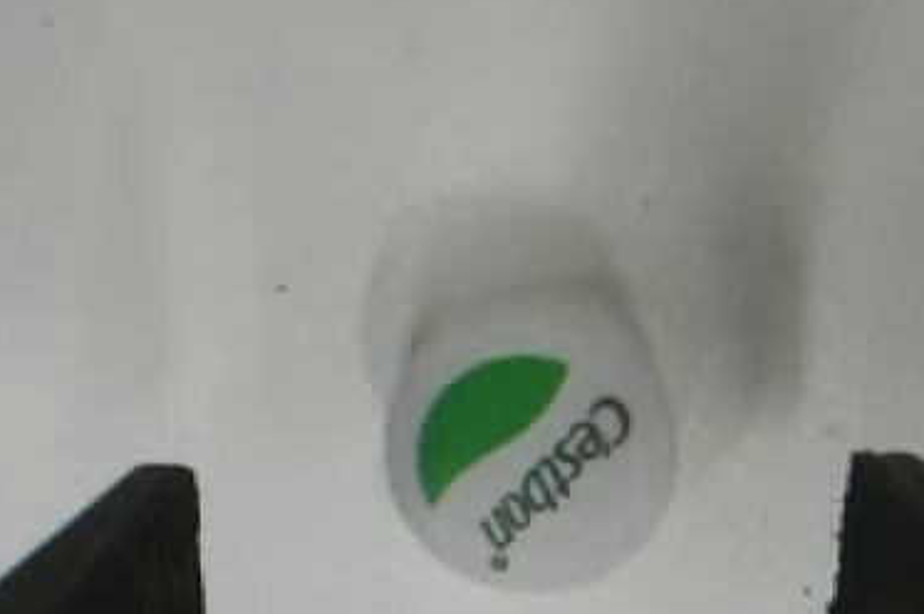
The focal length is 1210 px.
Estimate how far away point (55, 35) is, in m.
0.127
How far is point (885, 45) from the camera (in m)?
0.119
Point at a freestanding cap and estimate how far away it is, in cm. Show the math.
Pixel: (528, 454)
Endpoints: (493, 289), (562, 588)
Apparent size = sqrt((562 - 493)^2 + (588 - 289)^2) = 307 px
Actual size: about 3.2 cm
Depth = focal length * actual size / apparent size = 1210 * 3.2 / 307 = 12.6 cm
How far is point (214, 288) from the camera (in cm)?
13.3
